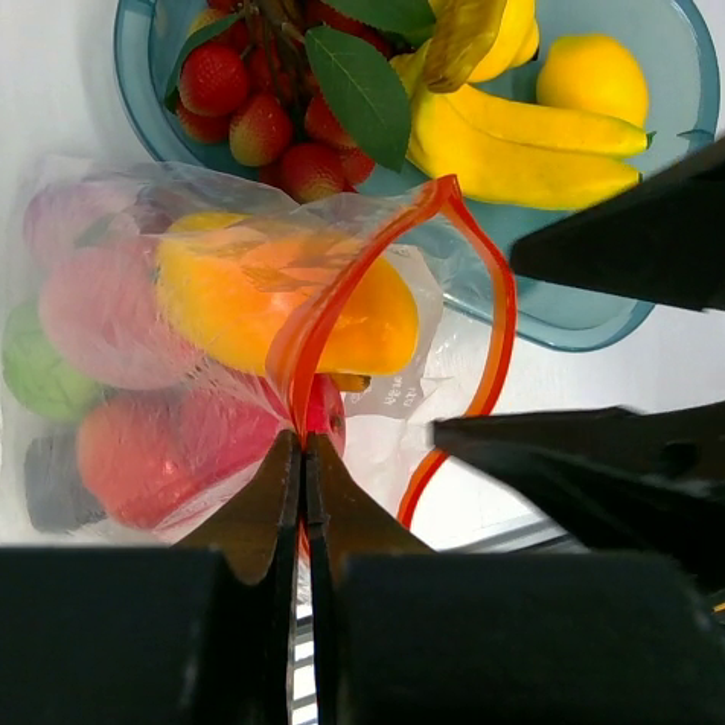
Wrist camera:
- How much is the width of the lemon located at (596, 75)? Use cm. A rough figure will do. Leave out the unit.
= 7
- camera to the lemon located at (596, 75) distance pls
Use cm. A rough figure will do. Leave out the unit.
= 39
